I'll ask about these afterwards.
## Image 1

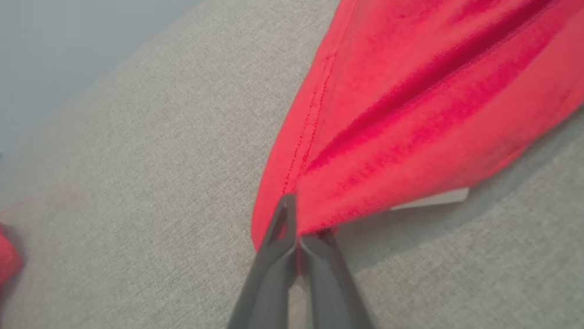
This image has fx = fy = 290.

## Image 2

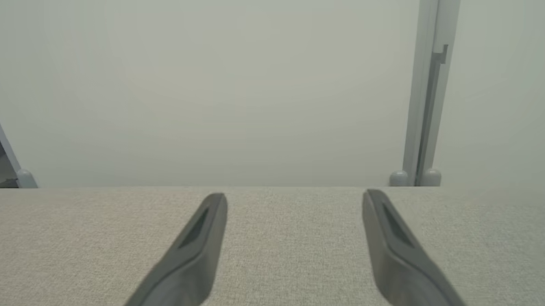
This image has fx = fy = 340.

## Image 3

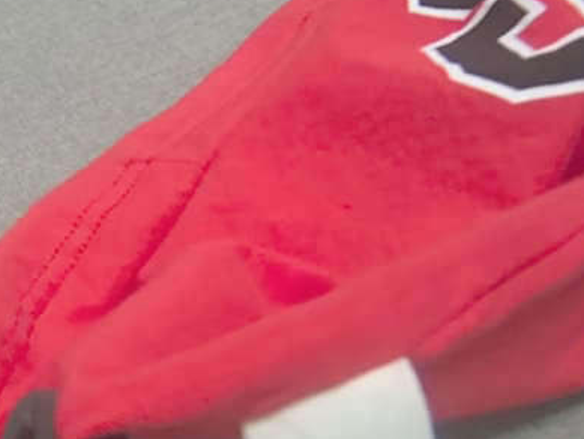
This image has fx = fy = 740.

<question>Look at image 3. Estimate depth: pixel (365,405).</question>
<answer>10 centimeters</answer>
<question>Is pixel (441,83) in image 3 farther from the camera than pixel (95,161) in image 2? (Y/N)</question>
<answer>N</answer>
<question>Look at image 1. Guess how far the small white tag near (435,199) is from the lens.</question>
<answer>11 centimeters</answer>
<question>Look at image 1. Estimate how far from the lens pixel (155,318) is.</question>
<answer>14 centimeters</answer>
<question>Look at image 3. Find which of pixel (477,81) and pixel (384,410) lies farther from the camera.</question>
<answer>pixel (477,81)</answer>
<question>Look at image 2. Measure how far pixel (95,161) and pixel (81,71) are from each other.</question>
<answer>22 centimeters</answer>
